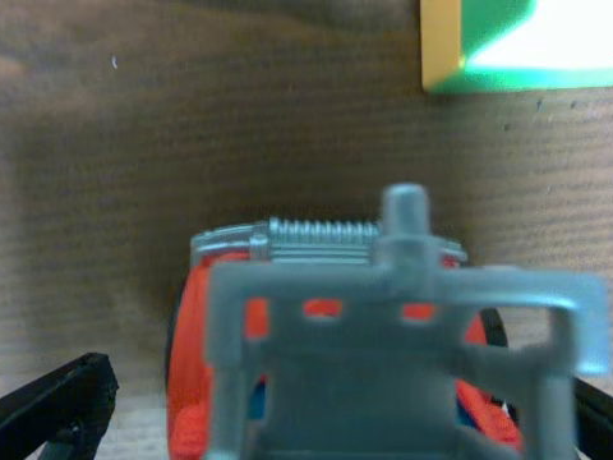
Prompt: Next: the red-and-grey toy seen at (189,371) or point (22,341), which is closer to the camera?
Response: red-and-grey toy seen at (189,371)

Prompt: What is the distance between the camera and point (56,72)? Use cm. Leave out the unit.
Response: 9.8

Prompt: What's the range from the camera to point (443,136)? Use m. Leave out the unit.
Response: 0.104

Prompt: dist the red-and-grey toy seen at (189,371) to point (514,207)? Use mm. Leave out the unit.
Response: 88

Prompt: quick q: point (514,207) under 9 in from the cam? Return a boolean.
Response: True

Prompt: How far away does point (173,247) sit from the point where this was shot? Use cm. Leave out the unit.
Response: 10.5

